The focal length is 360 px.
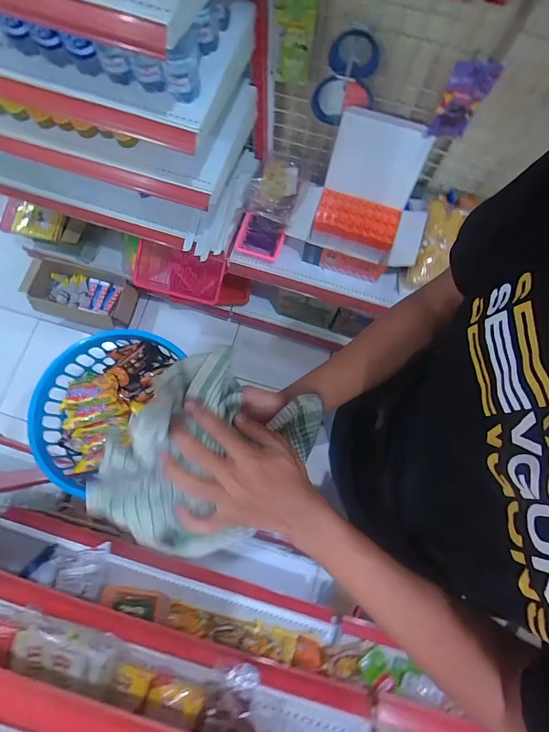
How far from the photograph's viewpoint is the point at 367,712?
58.1 centimetres

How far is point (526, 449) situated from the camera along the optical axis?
23.4cm

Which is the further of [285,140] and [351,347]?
[285,140]

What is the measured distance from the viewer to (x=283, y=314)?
139.4 centimetres

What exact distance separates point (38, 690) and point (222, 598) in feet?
1.678

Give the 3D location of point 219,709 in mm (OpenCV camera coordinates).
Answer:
(-82, 512, 535)

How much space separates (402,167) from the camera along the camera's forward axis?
992mm

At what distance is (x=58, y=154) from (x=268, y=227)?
55.0 cm

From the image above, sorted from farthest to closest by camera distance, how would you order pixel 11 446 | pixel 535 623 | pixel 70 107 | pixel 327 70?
pixel 11 446 → pixel 327 70 → pixel 70 107 → pixel 535 623

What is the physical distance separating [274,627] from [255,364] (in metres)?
0.865

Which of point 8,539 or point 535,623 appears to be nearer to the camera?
point 535,623

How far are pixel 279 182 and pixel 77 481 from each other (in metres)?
1.012

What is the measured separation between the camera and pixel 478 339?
28.0 cm

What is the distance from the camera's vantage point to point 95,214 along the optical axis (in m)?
1.097

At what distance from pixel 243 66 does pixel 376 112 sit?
13.41 inches

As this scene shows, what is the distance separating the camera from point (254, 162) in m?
1.120

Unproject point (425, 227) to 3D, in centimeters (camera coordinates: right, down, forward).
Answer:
(42.5, -39.0, 101.1)

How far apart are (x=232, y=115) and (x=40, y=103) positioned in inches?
16.51

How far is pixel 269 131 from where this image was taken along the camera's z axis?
1.064 m

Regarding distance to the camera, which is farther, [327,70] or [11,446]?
[11,446]

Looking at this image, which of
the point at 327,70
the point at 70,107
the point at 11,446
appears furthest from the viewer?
the point at 11,446

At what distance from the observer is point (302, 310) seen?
1274 millimetres

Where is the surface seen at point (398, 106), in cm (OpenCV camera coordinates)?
(31.4, -65.9, 90.9)
